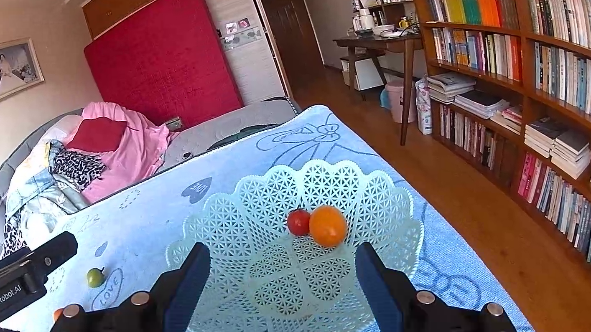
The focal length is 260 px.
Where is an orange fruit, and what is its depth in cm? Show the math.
Location: (326, 223)
Edges: (328, 205), (328, 247)
Apparent span = 247 - 205 = 42 px
True span ≈ 4.0 cm
Distance from the camera = focal length · true span / apparent span = 260 · 4.0 / 42 = 24.8 cm
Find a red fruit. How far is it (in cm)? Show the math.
Location: (298, 219)
Edges: (297, 235), (299, 208)
Apparent span = √((299 - 297)² + (235 - 208)²) = 27 px
True span ≈ 2.7 cm
Distance from the camera = focal length · true span / apparent span = 260 · 2.7 / 27 = 26.0 cm
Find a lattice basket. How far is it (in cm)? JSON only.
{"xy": [277, 295], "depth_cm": 20.9}
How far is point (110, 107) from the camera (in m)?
1.834
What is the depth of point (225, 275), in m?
0.232
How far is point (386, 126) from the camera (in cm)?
197.7
